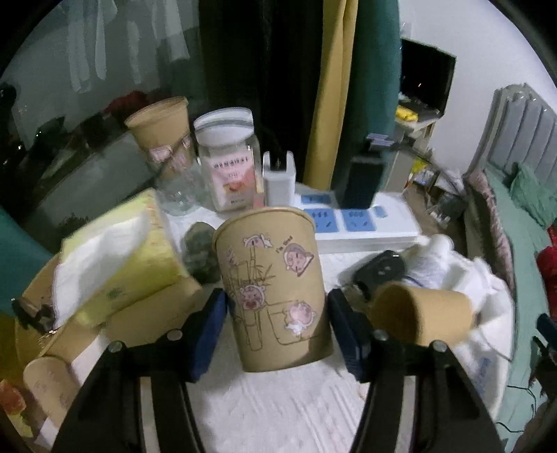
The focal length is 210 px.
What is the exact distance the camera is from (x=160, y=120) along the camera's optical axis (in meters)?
0.175

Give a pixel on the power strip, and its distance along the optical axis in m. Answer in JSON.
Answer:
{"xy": [362, 226], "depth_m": 0.213}

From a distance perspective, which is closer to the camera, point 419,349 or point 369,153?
point 419,349

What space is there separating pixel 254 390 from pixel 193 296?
9.4 centimetres

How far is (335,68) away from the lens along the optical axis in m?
0.429

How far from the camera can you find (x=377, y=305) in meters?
0.152

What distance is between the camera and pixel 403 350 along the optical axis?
6.1 centimetres

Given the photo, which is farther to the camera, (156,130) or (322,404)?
(156,130)

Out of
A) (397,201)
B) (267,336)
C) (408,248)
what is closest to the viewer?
(267,336)

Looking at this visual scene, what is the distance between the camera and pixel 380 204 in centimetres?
23.3

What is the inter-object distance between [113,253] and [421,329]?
218 millimetres

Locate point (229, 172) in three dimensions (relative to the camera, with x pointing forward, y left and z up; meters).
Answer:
(0.225, 0.051, 0.072)

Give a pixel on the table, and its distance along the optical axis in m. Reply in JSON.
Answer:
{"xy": [279, 410], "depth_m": 0.132}

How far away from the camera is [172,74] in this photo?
1.926 ft

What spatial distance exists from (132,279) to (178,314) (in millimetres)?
44

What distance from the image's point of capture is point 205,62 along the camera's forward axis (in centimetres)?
56.1

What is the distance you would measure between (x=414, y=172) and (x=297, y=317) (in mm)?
1630

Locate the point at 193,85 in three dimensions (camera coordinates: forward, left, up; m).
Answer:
(0.626, 0.321, 0.589)

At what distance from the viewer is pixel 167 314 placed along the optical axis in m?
0.128
